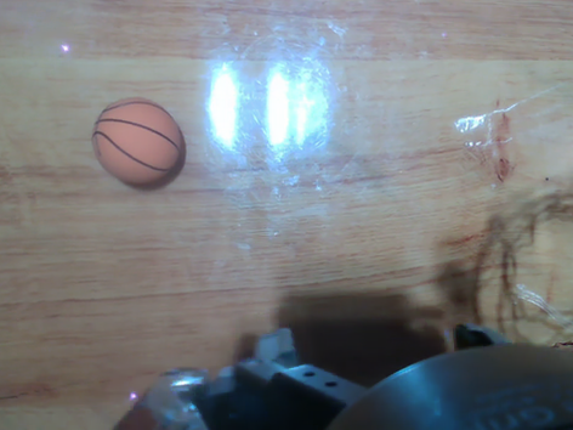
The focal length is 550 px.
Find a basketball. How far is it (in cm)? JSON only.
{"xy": [136, 136], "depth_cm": 37.1}
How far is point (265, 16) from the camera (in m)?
0.42
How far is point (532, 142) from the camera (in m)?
0.42
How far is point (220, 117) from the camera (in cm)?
42.5
